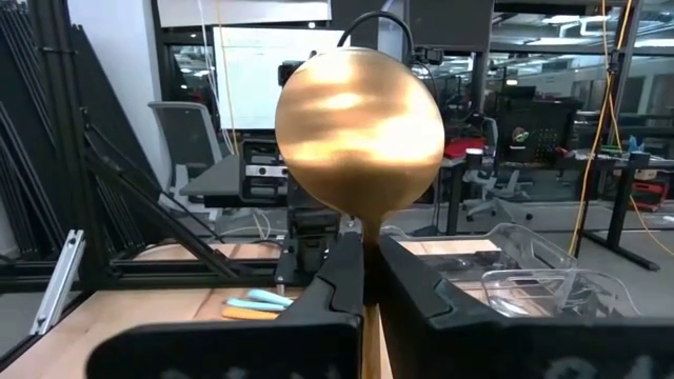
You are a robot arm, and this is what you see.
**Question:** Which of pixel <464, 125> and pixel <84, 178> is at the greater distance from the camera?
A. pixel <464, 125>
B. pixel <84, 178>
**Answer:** A.

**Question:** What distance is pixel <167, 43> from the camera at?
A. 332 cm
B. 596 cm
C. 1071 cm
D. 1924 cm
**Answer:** A.

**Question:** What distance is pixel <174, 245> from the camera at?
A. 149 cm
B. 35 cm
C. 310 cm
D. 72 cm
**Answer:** D.

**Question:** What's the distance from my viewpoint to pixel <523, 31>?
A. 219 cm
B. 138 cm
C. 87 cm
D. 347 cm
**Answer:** D.

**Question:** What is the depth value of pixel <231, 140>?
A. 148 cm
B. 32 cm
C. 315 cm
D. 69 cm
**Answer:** C.

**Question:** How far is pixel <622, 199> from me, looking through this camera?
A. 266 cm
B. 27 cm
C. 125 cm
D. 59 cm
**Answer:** A.

